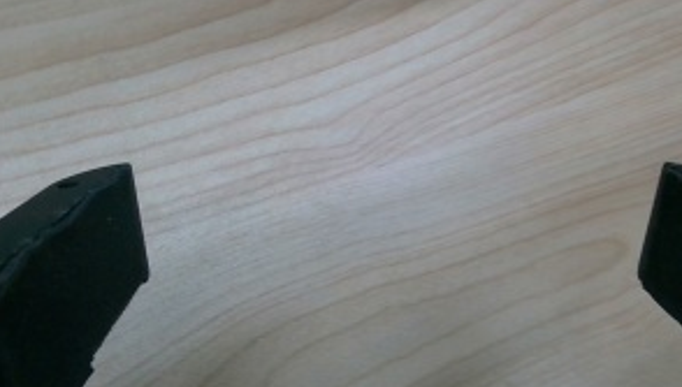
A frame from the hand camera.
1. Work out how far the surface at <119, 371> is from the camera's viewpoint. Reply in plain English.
Close to 11.2 cm.
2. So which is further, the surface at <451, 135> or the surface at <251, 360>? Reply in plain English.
I'd go with the surface at <451, 135>.
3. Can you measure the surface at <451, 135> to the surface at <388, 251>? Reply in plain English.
Estimated: 4.4 cm.
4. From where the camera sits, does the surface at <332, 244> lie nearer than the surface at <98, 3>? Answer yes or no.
yes
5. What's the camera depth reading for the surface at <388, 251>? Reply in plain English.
It's roughly 13.1 cm from the lens.
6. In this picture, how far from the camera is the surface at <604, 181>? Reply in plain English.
About 14.8 cm from the camera.
